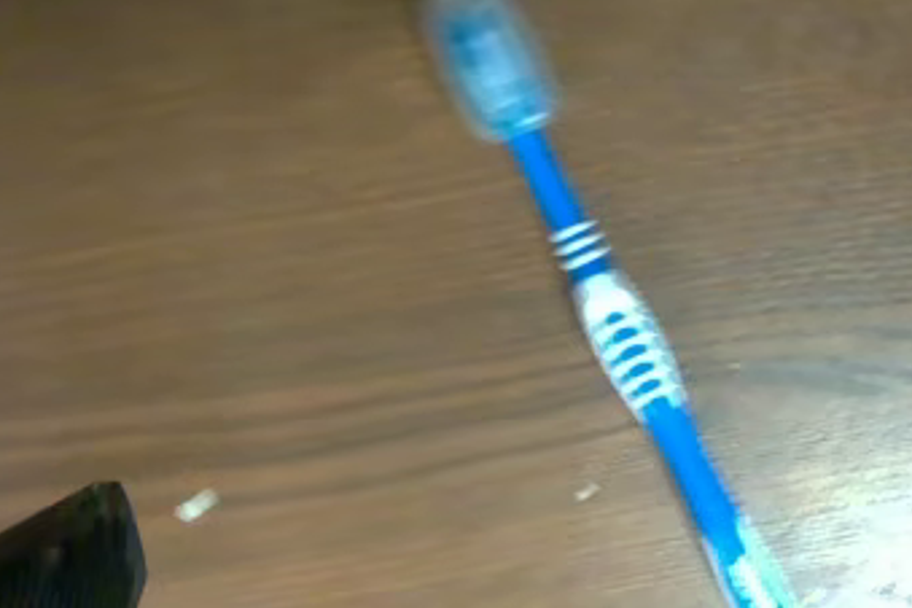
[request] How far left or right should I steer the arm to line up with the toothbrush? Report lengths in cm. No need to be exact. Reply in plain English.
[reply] For the toothbrush: 2 centimeters to the left.
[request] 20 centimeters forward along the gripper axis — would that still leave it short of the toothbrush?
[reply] no
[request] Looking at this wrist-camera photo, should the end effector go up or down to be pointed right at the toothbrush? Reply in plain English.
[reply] The gripper should go up.
